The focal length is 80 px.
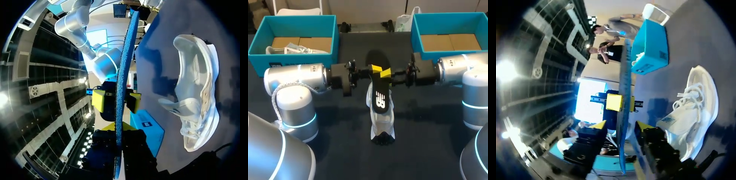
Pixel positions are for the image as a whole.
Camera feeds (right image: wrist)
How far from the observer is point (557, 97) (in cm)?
402.0

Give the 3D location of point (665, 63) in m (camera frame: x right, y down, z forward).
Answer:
(0.225, -0.148, 0.337)

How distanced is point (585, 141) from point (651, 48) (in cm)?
40.7

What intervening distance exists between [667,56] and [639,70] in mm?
279

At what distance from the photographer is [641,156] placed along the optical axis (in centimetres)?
38.4

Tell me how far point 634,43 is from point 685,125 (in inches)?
29.86

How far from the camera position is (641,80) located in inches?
28.92

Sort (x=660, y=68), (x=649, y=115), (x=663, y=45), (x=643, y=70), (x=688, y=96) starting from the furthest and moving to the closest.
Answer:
(x=643, y=70)
(x=649, y=115)
(x=660, y=68)
(x=663, y=45)
(x=688, y=96)

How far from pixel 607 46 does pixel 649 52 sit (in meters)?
1.616

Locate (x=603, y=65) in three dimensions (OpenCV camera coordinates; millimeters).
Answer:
(-485, -716, 2019)

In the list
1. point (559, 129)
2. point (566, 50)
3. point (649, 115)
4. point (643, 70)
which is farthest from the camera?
point (559, 129)

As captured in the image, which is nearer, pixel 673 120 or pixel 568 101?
pixel 673 120

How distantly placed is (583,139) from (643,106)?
55.6 cm

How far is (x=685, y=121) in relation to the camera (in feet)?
0.293

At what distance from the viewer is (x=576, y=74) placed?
17.539ft

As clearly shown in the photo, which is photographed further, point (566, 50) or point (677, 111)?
point (566, 50)

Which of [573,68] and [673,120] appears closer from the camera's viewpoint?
[673,120]

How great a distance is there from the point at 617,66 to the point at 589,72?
77.7 centimetres

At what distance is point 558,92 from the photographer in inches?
157.28

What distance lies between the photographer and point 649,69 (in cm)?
48.9

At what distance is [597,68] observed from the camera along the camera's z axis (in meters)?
1.965

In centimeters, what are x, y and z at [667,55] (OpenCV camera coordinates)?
(24.0, -19.4, 33.1)

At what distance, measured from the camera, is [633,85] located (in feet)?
6.546
